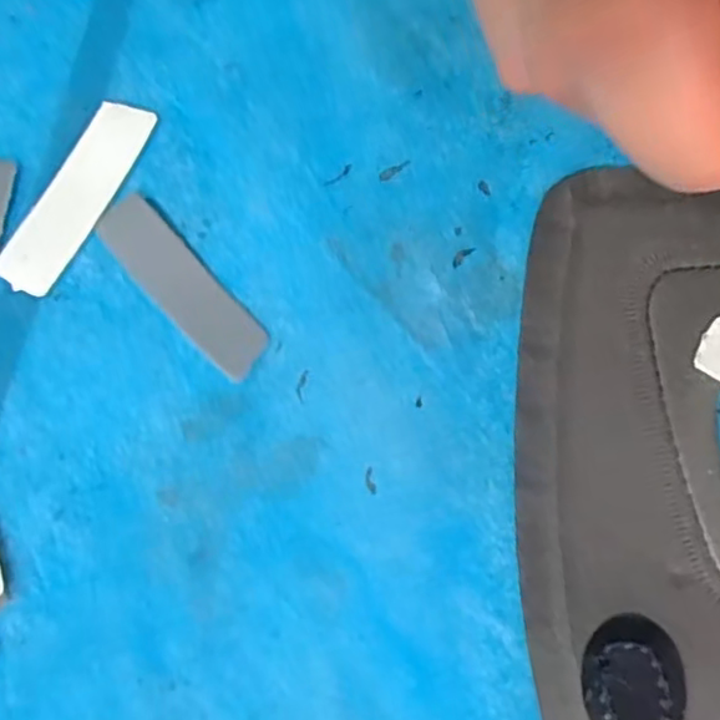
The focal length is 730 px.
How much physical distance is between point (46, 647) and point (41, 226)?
88 millimetres

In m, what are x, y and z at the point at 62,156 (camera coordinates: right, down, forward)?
(-0.066, -0.045, 0.164)

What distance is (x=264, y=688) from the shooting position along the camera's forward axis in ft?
0.48

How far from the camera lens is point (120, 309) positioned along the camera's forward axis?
159 millimetres

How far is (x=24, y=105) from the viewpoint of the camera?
16.8 cm

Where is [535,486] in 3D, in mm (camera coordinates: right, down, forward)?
(36, 26, 151)

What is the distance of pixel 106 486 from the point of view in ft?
0.50

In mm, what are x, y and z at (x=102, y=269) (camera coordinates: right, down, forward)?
(-56, -20, 160)

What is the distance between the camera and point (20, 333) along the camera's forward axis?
0.16m

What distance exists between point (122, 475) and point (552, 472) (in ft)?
0.29

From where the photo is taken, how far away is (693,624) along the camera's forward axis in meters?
0.14

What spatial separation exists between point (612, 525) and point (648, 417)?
0.93 inches

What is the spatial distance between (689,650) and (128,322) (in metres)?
0.13

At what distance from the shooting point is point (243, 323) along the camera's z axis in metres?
0.16

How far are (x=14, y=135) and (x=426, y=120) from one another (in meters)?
0.09

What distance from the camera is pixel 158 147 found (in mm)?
165

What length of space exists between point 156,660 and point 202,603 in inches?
0.54

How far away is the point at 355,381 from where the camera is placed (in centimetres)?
15.4
